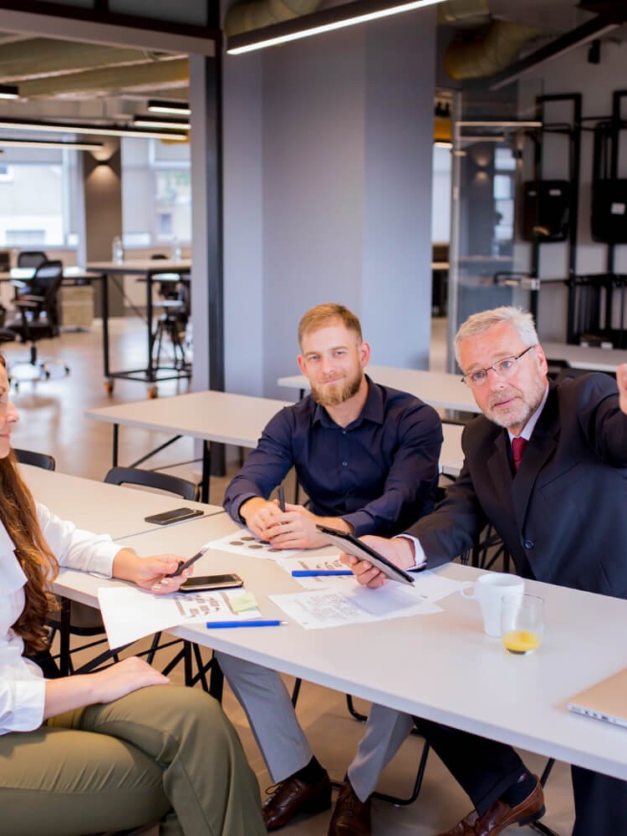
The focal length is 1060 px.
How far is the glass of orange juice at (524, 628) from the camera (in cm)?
214.3
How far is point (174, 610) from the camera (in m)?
2.445
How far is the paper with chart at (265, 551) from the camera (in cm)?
295.3
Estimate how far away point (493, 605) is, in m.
2.213
